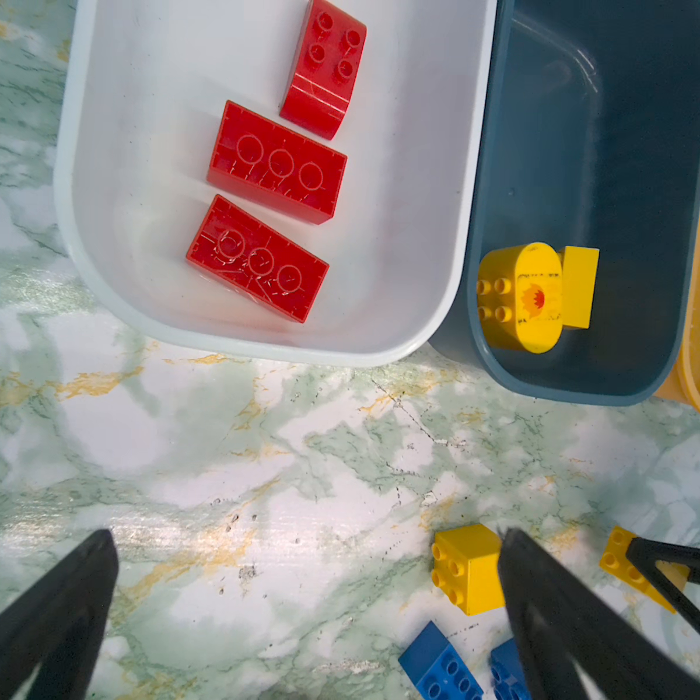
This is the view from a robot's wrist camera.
Q: If something struck the red lego brick located at (236, 249) on its left as seen in the photo, would the red lego brick located at (236, 249) move toward the edge or the middle of the frame?
A: the middle
Q: Suppose the gripper grabbed at its current spot and missed the blue lego located at (430, 662); from the camera's view, was the miss to the left or right of the blue lego located at (430, 662)?
A: left
Q: Which direction, right or left, would you tug the white tub located at (162, 56) to get it nearer the middle of the image?
A: right
Q: If the image is cropped to the columns between its left edge and the red lego brick located at (236, 249)'s center, is the blue lego located at (430, 662)'s center inside the crop?
A: no
